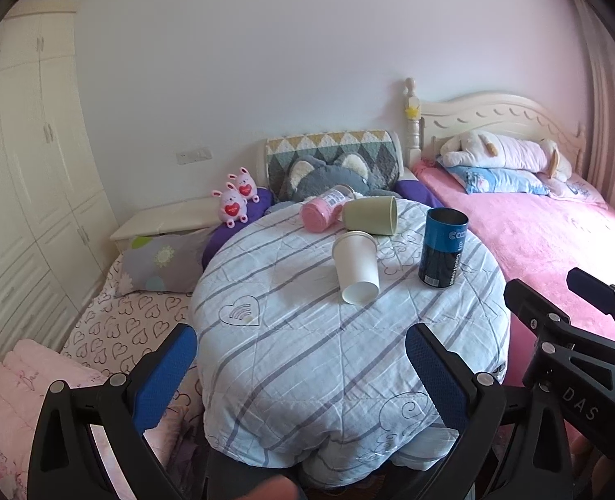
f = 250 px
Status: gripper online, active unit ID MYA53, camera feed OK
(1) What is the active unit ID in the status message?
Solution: MYA53
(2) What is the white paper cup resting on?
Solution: The striped quilted cover
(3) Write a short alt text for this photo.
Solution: A robot gripper's view of a bedroom with several containers on a quilted, striped surface.
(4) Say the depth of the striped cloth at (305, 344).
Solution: 0.307 m.
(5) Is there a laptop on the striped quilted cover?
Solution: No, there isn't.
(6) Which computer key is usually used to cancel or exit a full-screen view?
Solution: The Escape key
